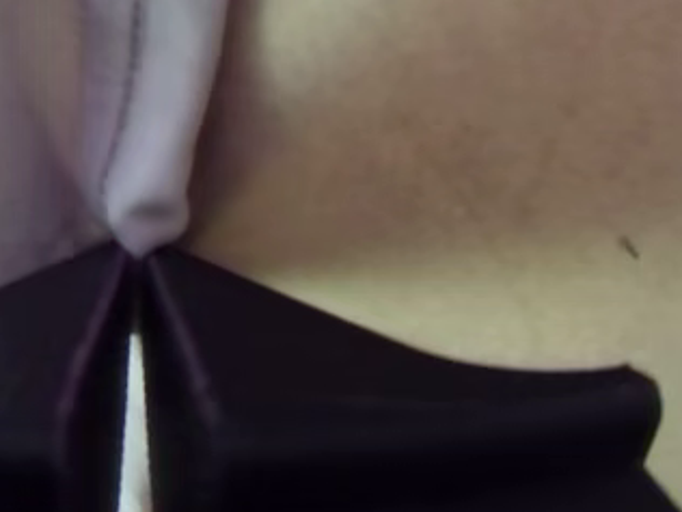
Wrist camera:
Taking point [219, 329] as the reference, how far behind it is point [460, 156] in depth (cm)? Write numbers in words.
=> Three centimetres
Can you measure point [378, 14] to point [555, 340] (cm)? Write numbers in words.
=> Five centimetres
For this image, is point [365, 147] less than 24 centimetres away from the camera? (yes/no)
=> Yes
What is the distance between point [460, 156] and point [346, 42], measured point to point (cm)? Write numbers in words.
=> Two centimetres
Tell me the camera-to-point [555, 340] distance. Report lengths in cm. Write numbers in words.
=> Eleven centimetres
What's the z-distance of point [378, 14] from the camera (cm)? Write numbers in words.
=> Nine centimetres
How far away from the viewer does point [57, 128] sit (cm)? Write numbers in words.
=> Ten centimetres
